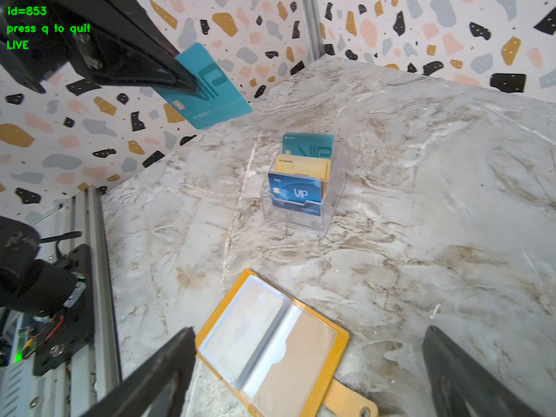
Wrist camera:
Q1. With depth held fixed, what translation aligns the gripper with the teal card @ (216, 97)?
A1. Left by 7.4 centimeters and up by 7.6 centimeters.

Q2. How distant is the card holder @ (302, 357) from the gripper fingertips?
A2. About 17.1 centimeters.

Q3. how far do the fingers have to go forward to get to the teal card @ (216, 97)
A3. About 14.6 centimeters.

